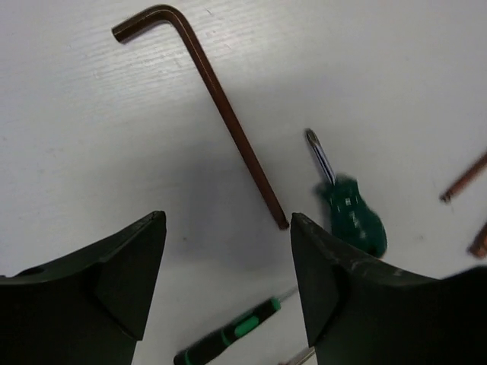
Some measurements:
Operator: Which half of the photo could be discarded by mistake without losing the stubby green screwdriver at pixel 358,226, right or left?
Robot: left
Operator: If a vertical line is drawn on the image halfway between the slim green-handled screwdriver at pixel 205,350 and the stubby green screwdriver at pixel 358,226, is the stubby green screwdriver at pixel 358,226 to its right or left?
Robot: right
